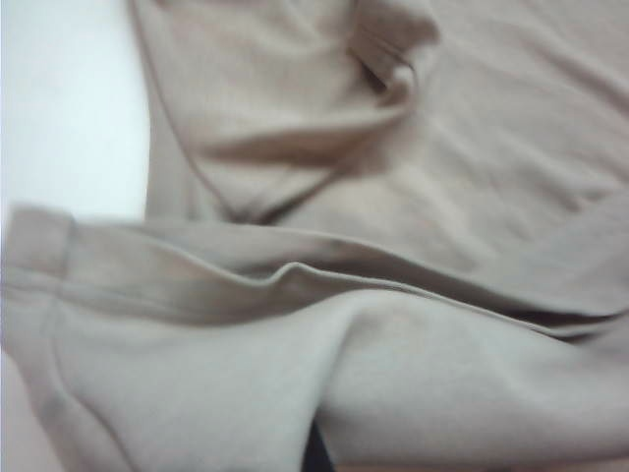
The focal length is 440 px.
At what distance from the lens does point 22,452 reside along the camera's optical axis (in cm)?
16.3

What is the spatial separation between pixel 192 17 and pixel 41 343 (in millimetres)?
156

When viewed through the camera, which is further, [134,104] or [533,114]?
[533,114]

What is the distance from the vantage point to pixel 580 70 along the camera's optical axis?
25.8 cm

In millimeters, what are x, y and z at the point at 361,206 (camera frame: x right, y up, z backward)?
(18, 14, -211)

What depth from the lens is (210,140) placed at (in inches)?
7.85

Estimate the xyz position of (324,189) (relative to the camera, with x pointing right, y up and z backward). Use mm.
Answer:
(1, 23, -210)

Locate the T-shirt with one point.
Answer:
[392,374]

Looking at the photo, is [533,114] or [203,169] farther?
[533,114]

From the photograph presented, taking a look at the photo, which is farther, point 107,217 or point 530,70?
point 530,70

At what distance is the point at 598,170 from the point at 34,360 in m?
0.278

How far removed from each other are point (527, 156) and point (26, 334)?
0.240m

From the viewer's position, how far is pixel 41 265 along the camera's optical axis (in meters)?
0.167

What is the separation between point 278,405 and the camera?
12.5cm

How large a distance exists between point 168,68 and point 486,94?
16.2cm

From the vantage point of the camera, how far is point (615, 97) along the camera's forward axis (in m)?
0.259

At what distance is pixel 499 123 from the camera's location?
0.238 m

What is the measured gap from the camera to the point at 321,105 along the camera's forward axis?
0.217m
